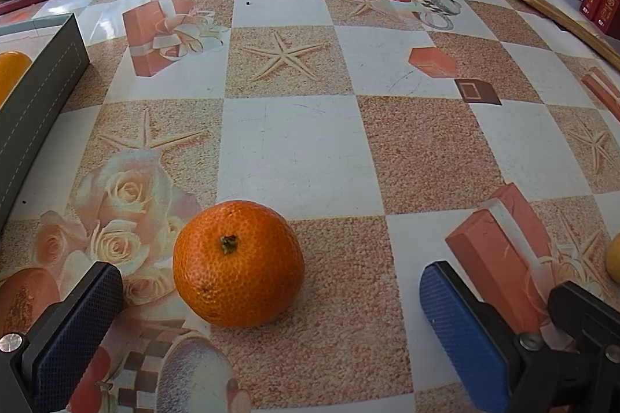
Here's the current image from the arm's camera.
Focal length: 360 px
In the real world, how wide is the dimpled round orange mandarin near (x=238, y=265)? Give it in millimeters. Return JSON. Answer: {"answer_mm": 36}
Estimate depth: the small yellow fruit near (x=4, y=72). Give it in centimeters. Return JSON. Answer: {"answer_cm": 14.7}
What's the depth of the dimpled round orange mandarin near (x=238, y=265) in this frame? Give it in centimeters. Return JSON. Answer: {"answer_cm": 8.8}
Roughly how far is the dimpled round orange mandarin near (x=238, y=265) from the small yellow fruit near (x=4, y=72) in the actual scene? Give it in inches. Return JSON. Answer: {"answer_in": 6.5}
